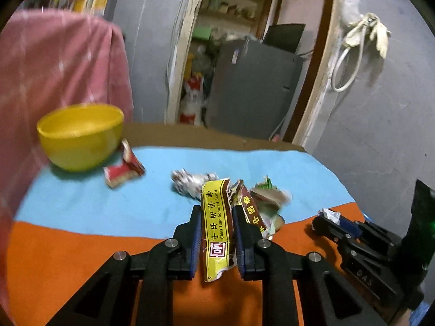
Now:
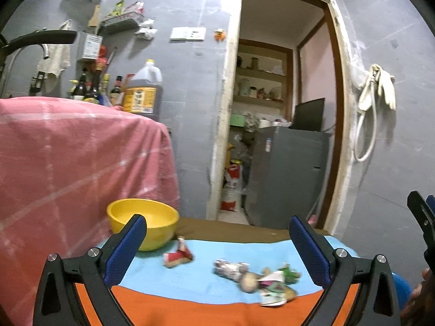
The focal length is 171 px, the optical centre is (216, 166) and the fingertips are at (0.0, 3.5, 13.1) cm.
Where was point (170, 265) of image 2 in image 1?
[113, 184]
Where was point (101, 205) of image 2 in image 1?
[33, 124]
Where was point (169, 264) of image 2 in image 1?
[112, 183]
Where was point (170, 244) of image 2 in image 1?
[115, 157]
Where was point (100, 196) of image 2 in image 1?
[31, 112]
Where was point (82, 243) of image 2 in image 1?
[16, 180]
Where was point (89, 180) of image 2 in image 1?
[15, 93]
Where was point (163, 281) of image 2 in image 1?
[107, 210]
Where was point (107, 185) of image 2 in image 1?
[40, 97]
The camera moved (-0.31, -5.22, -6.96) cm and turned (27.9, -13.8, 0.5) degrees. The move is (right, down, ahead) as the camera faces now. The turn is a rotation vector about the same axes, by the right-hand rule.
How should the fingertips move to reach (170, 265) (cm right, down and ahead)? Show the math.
Match in image 1: (113, 184)
Lens distortion: too large to triangulate
Estimated depth ≈ 23.4 cm
Right of the camera ≈ -7.3 cm
Down from the camera ≈ 15.8 cm
From the fingertips = (right, down, depth) - fingertips = (-7.3, 15.8, 23.4) - (0.0, 3.5, 13.1) = (-7.3, 12.3, 10.3) cm
Between the fingers? no
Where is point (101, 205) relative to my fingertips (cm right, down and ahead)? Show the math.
Match in image 1: (33, 124)
Lens distortion: too large to triangulate
Estimated depth ≈ 27.3 cm
Right of the camera ≈ -22.4 cm
Down from the camera ≈ 7.6 cm
From the fingertips = (right, down, depth) - fingertips = (-22.4, 7.6, 27.3) - (0.0, 3.5, 13.1) = (-22.4, 4.1, 14.2) cm
Between the fingers? no
